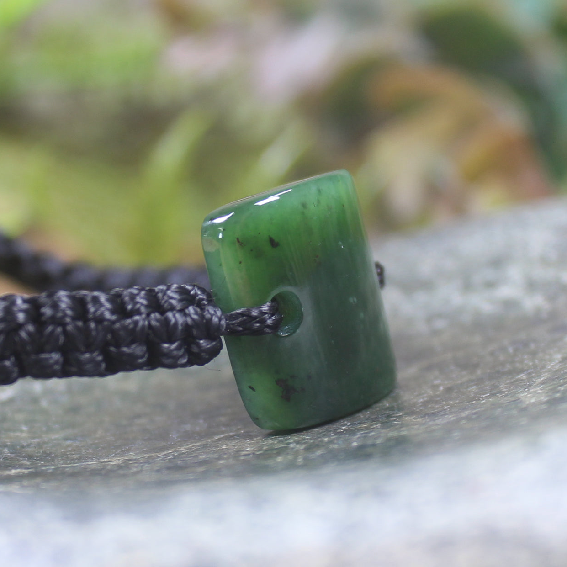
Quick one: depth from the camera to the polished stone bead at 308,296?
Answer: About 0.061 metres from the camera.
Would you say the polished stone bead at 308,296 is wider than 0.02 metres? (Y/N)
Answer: N
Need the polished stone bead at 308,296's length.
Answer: 0.015 metres or so.
